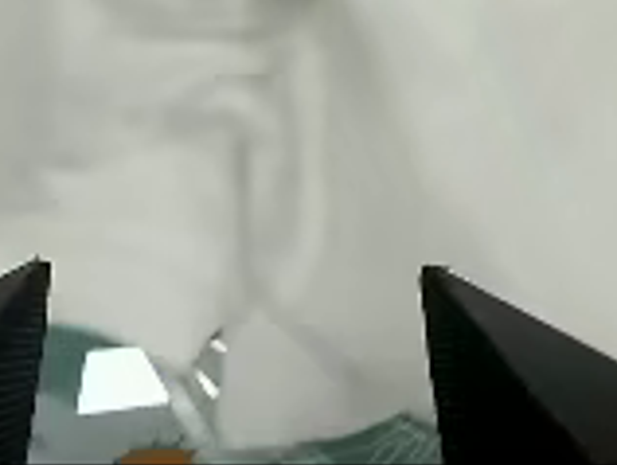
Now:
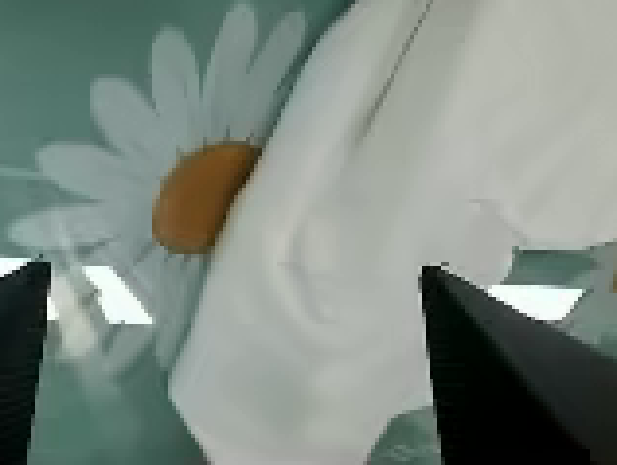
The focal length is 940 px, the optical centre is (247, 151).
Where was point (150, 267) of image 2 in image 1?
out of view
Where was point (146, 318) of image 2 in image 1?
out of view
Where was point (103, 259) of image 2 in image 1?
out of view
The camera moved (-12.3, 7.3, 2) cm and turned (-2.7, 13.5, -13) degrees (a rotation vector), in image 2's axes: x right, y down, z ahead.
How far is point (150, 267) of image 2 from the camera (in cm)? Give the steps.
In image 1: out of view, so can't triangulate
Estimated depth ≈ 26.8 cm
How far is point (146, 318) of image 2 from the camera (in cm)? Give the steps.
In image 1: out of view, so can't triangulate
Estimated depth ≈ 27.8 cm
